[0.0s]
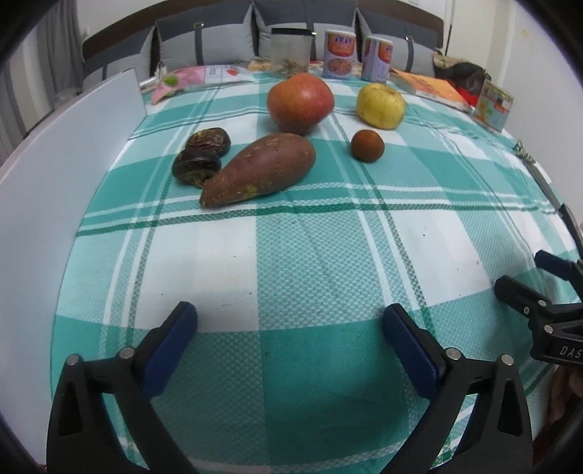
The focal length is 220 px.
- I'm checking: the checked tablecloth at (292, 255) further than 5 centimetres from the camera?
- yes
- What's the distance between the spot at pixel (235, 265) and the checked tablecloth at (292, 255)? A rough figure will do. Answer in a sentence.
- The direct distance between the spot at pixel (235, 265) and the checked tablecloth at (292, 255) works out to 3 centimetres.
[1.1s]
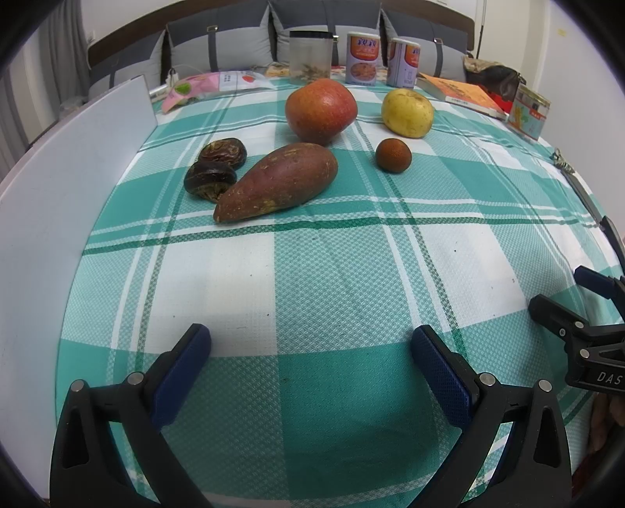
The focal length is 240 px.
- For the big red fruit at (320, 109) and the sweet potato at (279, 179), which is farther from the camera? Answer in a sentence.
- Between the big red fruit at (320, 109) and the sweet potato at (279, 179), the more distant from the lens is the big red fruit.
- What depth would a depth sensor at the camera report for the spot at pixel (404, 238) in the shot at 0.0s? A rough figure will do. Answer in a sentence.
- As far as I can tell, the spot at pixel (404, 238) in the shot at 0.0s is 14 centimetres from the camera.
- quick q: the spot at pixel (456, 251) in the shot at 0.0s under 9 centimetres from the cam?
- no
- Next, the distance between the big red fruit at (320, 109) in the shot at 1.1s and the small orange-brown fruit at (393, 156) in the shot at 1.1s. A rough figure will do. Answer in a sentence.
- A straight line from the big red fruit at (320, 109) in the shot at 1.1s to the small orange-brown fruit at (393, 156) in the shot at 1.1s would be 7 centimetres long.
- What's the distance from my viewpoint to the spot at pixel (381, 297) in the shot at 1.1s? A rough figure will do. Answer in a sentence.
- The image puts the spot at pixel (381, 297) in the shot at 1.1s at a depth of 12 centimetres.
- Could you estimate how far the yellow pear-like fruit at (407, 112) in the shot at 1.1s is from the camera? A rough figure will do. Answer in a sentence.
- The distance between the lens and the yellow pear-like fruit at (407, 112) in the shot at 1.1s is 21 centimetres.
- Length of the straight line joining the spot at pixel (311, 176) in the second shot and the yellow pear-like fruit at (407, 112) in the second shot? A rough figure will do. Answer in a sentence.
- A straight line from the spot at pixel (311, 176) in the second shot to the yellow pear-like fruit at (407, 112) in the second shot would be 16 centimetres long.
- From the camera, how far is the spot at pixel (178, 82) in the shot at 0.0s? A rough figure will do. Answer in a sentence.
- The distance from the camera to the spot at pixel (178, 82) in the shot at 0.0s is 32 centimetres.
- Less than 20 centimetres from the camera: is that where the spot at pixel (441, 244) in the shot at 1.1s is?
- yes
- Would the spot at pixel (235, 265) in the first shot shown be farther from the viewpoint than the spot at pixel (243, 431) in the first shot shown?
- yes
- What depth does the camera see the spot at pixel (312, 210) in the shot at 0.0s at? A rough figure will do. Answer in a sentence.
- The depth at the spot at pixel (312, 210) in the shot at 0.0s is 15 centimetres.
